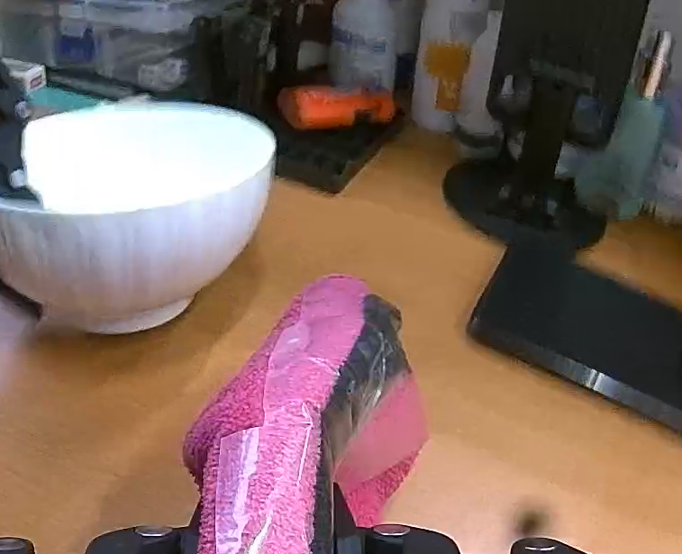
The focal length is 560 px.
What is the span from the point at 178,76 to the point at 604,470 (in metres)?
0.36

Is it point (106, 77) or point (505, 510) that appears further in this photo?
point (106, 77)

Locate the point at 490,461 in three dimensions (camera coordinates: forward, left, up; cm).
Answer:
(20.7, -6.1, -7.2)

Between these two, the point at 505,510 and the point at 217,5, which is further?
the point at 217,5

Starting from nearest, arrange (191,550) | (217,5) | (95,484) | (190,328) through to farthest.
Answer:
(191,550)
(95,484)
(190,328)
(217,5)

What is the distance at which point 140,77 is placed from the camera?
371mm

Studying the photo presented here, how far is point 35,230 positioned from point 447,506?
0.603 ft

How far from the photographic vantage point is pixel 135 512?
17.8 cm

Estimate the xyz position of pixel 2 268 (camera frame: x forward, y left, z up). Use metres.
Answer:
(0.194, 0.135, 0.006)

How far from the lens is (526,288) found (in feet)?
0.93

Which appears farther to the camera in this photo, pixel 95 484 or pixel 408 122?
pixel 408 122

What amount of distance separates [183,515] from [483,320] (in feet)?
0.53

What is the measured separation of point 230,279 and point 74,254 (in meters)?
0.10

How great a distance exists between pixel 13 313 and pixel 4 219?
0.09 metres

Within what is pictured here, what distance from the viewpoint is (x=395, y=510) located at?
7.42 inches

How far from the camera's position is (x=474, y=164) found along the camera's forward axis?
385 millimetres

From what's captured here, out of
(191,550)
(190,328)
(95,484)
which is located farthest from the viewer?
(190,328)

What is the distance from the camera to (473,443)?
0.701ft

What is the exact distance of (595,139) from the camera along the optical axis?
305 mm

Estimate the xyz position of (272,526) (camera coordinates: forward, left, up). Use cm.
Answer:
(8.7, 1.1, -4.2)

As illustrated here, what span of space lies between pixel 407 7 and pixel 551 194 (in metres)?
0.17

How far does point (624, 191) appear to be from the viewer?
13.81 inches

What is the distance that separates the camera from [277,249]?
0.994 ft
